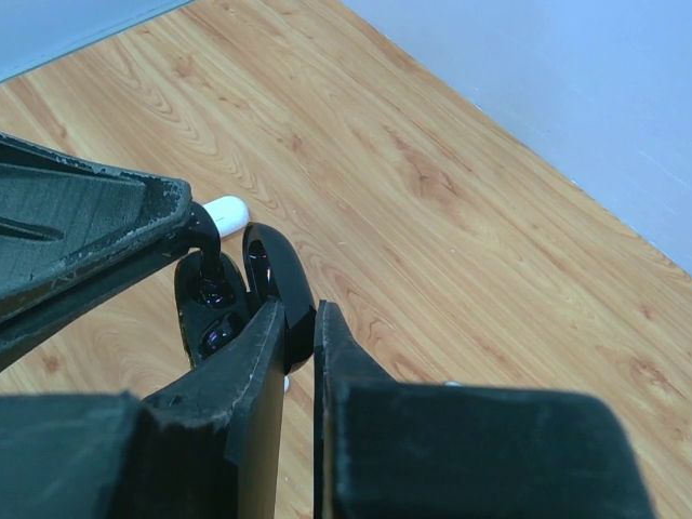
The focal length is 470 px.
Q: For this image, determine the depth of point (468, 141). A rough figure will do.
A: 61 centimetres.
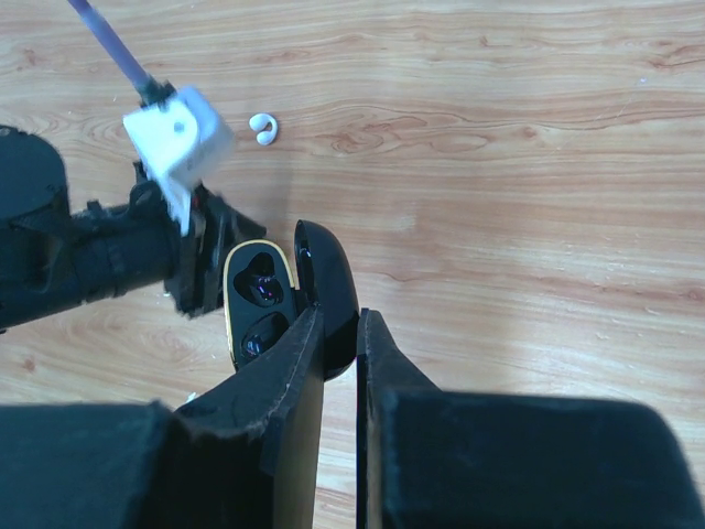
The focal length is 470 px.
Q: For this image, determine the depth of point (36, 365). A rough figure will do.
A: 51 centimetres.
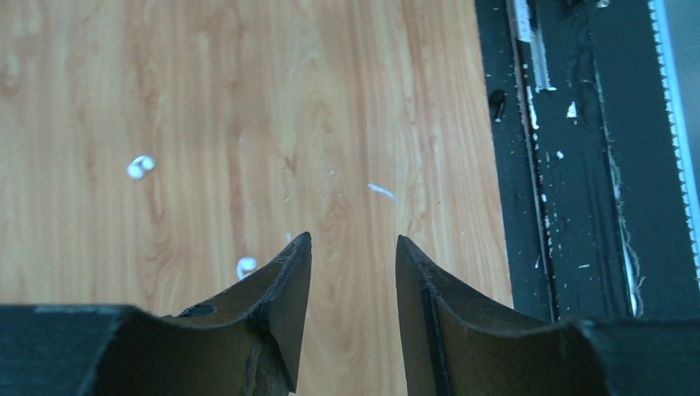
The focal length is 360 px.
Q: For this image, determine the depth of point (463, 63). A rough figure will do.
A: 35 centimetres.
